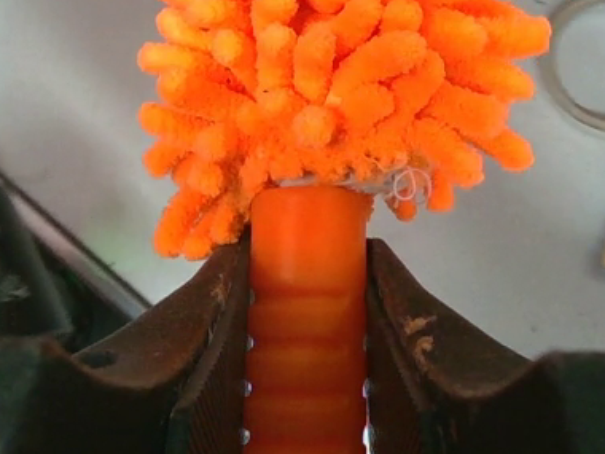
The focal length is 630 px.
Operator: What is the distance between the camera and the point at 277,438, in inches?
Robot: 4.4
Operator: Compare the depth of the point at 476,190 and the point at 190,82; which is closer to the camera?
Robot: point at 190,82
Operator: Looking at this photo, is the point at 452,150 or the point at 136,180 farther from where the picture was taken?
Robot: point at 136,180
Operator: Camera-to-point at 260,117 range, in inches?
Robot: 4.7
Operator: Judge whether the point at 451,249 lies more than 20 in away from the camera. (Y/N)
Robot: N
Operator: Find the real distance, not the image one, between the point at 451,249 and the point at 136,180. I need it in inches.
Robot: 7.4
